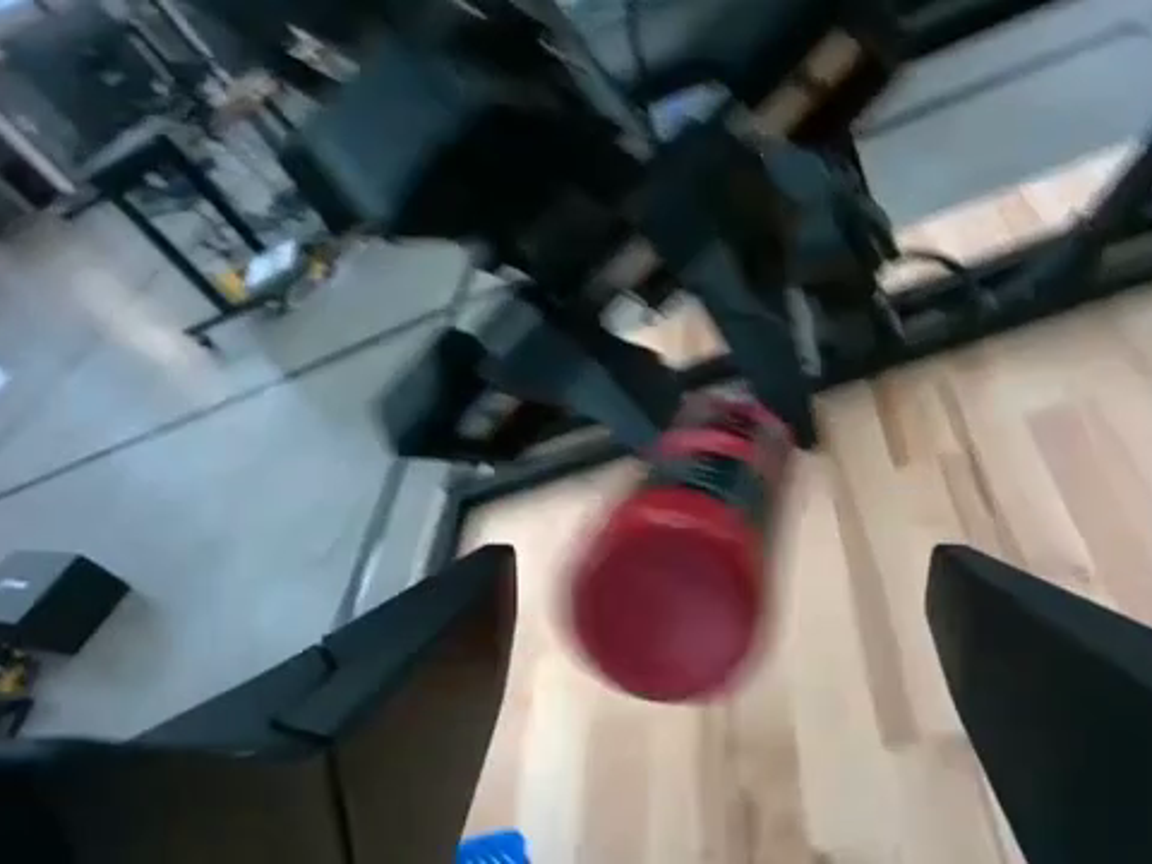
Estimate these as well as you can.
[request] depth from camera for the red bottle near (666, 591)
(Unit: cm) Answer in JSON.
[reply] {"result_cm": 11.7}
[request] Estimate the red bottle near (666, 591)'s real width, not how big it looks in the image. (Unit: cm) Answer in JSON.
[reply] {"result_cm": 2.7}
